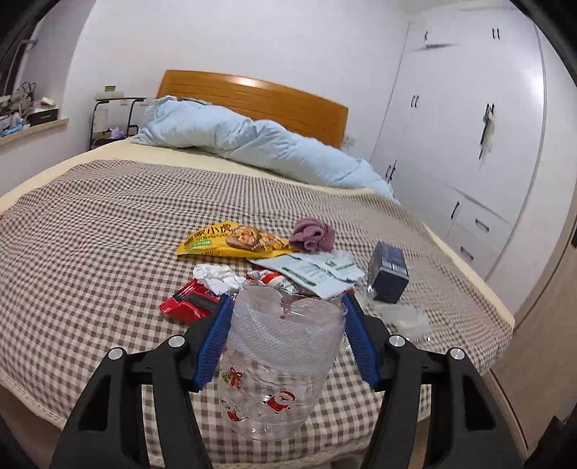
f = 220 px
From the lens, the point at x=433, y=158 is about 1.340m away.
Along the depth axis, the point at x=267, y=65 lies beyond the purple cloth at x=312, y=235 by 1.180m.
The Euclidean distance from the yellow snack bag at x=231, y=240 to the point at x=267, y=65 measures 2.004m.
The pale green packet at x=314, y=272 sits 0.279m from the camera.
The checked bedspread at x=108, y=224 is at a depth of 0.322m.
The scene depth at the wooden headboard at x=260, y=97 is 1.643m.
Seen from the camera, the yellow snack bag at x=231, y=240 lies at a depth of 0.335m.
